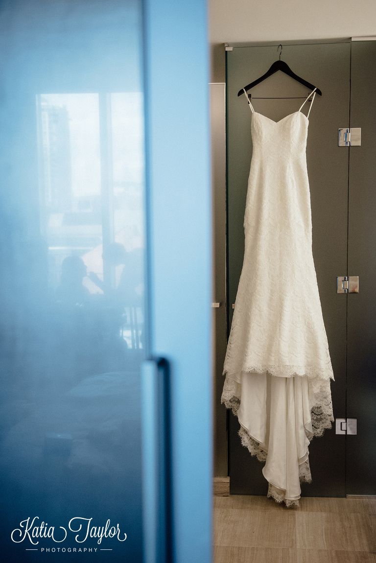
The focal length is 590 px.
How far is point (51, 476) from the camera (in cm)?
152.4
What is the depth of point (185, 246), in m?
1.47
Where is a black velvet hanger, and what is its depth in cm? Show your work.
Location: (285, 70)
Edges: (237, 92), (317, 87)
Size in the image = √((317 − 237)² + (92 − 87)²) = 80 px
True size ≈ 42.5 cm
Depth = focal length × true size ÷ size in the image = 590 × 42.5 ÷ 80 = 313.4 cm
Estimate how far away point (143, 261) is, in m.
1.49
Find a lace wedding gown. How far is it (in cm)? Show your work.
Location: (278, 314)
Edges: (278, 123), (281, 500)
Size in the image = √((281 − 278)² + (500 − 123)²) = 377 px
True size ≈ 189.9 cm
Depth = focal length × true size ÷ size in the image = 590 × 189.9 ÷ 377 = 297.2 cm
